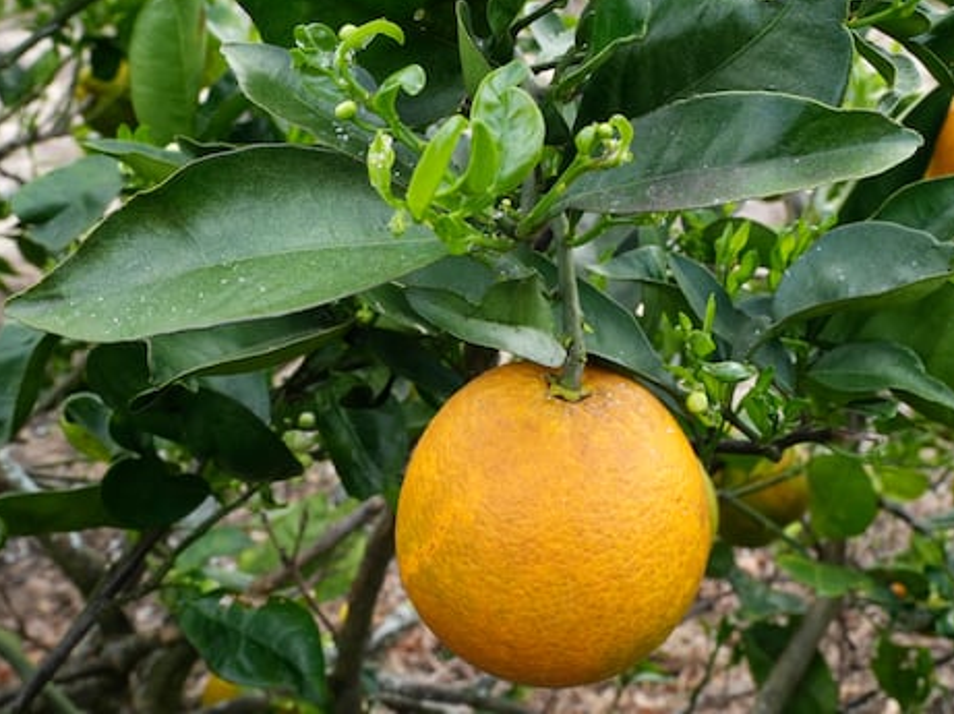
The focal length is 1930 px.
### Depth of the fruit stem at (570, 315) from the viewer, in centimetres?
48.8 cm

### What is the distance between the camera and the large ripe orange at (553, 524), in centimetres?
47.3 cm

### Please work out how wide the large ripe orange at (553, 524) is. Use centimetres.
7.9 cm

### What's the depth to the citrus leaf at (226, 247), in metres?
0.468 m

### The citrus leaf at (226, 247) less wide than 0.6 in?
no

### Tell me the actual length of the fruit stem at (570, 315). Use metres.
0.048 m

